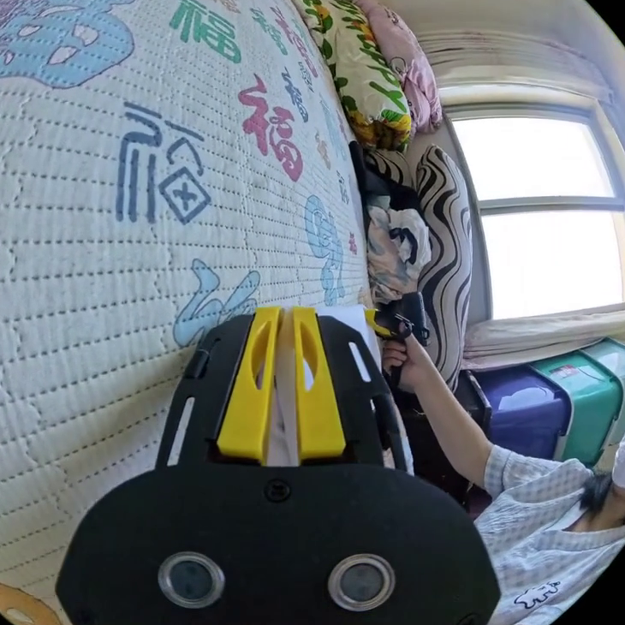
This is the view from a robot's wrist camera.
### What is the depth value of point <268, 143>?
[1] 77.1 cm
[2] 45.4 cm
[3] 26.8 cm
[4] 15.8 cm
4

### How far is point <216, 302> from where the picture was taken?
[1] 11.2 cm
[2] 5.9 cm
[3] 3.1 cm
[4] 1.7 cm
1

### Could you check if point <350, 202> is closer to the camera than 70 cm?
[1] Yes
[2] No
1

